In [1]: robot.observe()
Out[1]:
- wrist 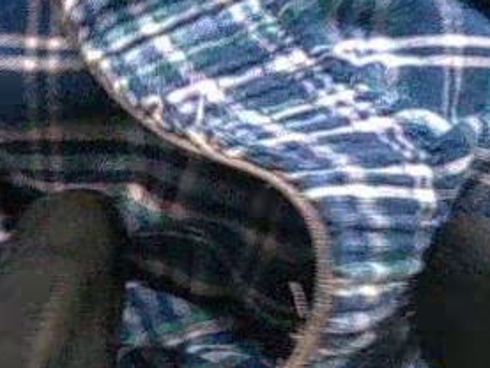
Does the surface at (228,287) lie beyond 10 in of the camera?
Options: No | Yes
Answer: No
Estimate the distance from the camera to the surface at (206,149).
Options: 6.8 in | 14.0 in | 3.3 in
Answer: 3.3 in
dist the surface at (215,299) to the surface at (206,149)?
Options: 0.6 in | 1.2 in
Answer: 1.2 in
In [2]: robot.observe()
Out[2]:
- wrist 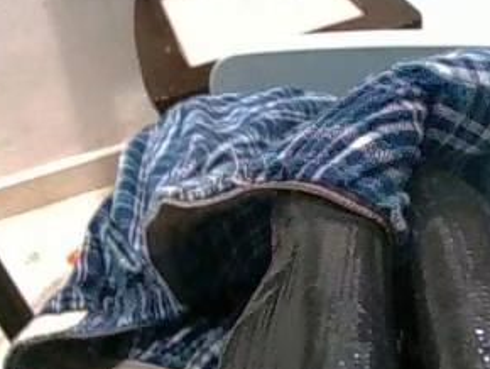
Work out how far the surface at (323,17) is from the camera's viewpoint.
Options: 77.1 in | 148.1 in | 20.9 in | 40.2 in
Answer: 40.2 in
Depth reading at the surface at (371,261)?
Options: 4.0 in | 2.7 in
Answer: 2.7 in
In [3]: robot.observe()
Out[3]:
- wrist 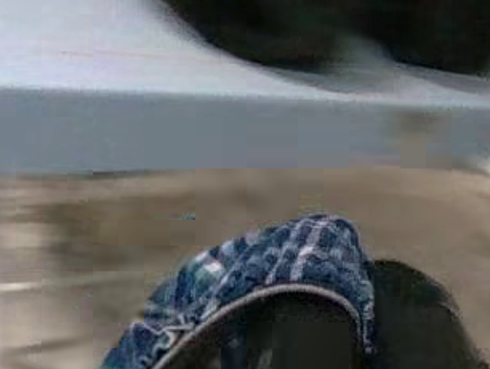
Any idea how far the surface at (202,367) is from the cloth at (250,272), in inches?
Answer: 0.6 in
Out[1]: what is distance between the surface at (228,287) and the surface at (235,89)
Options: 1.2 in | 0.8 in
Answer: 1.2 in
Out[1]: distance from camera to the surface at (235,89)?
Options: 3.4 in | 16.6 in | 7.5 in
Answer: 3.4 in
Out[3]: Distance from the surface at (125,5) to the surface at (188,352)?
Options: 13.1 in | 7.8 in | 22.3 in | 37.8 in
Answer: 13.1 in
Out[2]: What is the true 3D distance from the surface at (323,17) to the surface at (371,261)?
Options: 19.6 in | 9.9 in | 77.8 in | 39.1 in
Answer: 39.1 in
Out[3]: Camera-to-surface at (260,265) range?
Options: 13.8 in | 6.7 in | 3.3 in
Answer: 3.3 in
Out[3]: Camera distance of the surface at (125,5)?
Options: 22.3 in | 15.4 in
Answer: 15.4 in
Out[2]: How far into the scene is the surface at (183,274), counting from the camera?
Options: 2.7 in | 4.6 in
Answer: 4.6 in
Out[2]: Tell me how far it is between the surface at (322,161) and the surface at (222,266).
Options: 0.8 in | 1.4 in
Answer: 1.4 in
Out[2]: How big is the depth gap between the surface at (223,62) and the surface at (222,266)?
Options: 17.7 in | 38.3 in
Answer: 17.7 in
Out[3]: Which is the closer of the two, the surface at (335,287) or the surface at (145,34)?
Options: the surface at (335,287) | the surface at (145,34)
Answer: the surface at (335,287)
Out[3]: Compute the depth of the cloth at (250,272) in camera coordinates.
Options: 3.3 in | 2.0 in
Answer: 3.3 in
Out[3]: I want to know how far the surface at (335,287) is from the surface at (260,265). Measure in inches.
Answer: 0.4 in
